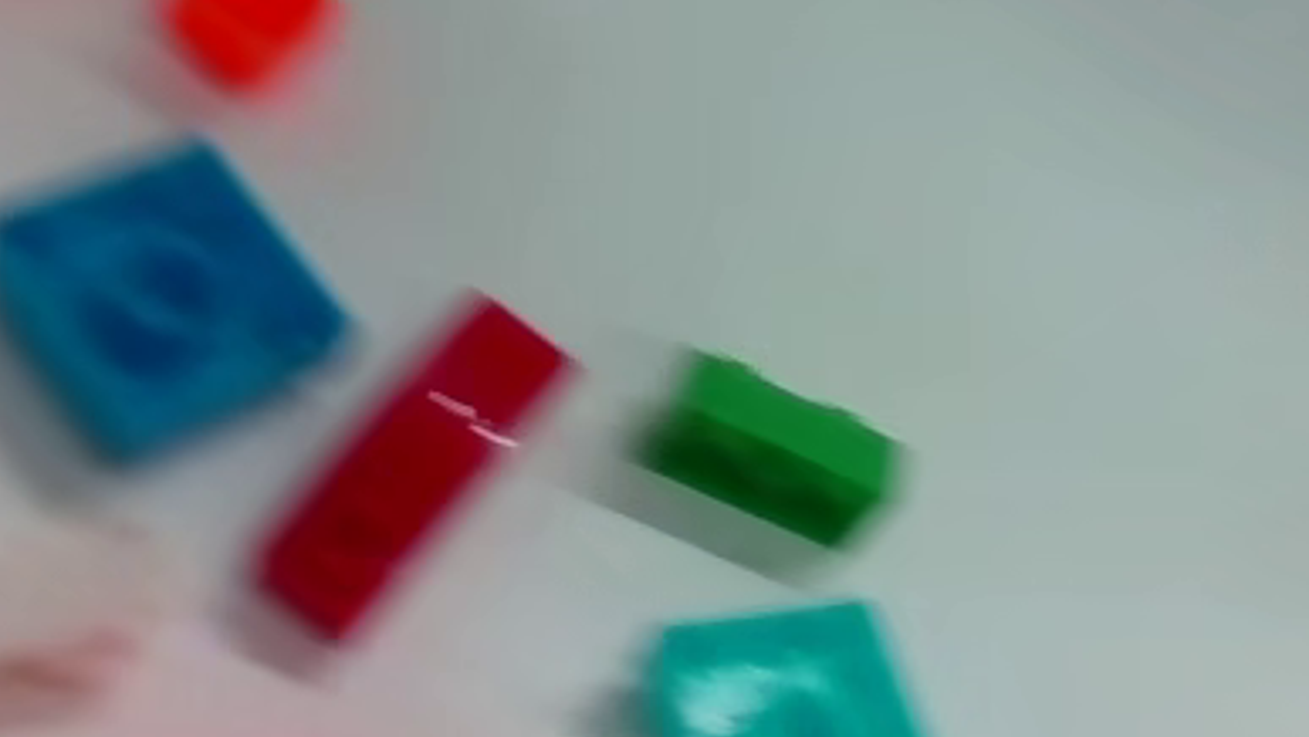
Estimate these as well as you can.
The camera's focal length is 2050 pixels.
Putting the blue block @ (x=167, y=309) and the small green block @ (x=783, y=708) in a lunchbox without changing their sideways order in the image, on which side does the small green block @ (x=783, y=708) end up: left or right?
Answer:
right
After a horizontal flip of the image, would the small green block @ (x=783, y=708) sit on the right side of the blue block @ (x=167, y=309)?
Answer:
no
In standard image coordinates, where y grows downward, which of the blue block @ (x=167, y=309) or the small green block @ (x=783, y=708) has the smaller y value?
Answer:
the blue block
